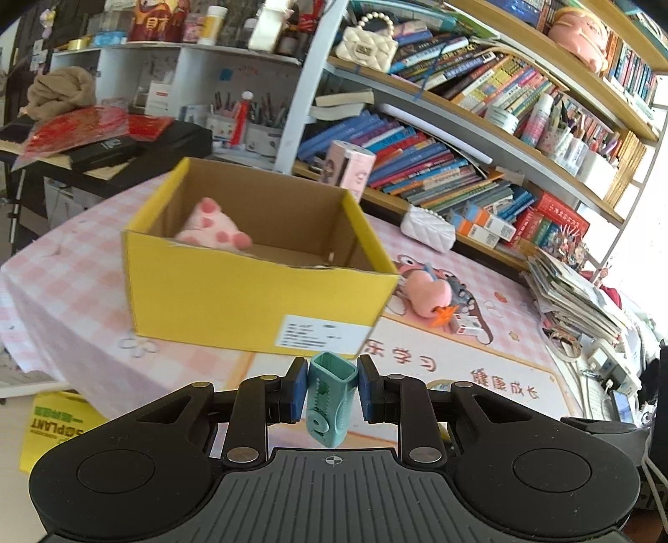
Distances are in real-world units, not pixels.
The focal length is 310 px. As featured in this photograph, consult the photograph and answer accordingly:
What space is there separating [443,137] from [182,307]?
2.196ft

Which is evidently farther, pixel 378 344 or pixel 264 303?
pixel 378 344

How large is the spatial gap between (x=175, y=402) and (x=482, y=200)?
81.8 centimetres

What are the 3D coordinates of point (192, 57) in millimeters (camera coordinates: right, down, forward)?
(-407, -657, 637)

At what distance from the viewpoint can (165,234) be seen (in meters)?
0.319

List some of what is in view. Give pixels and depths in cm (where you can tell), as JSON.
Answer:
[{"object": "crowded bookshelf", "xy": [480, 138]}, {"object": "small teal plastic case", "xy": [330, 401], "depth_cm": 12.6}, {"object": "pink spotted plush toy", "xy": [213, 228], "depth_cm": 32.5}, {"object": "open yellow cardboard box", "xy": [234, 293], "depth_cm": 24.5}]

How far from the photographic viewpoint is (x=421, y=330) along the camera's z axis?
0.418 m

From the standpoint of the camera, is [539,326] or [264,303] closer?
[264,303]

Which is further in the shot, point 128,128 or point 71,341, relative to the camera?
point 128,128

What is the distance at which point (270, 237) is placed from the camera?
1.455ft

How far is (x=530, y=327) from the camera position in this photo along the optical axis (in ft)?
1.799

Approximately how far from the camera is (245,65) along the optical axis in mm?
798

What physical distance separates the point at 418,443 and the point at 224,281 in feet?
0.676

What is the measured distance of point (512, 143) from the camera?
592mm

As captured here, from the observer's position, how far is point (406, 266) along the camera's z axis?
564 millimetres

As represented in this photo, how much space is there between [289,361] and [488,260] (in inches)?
25.04

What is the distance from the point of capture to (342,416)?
12.9 cm

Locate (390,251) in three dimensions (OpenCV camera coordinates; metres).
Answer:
(0.105, -0.072, 0.591)
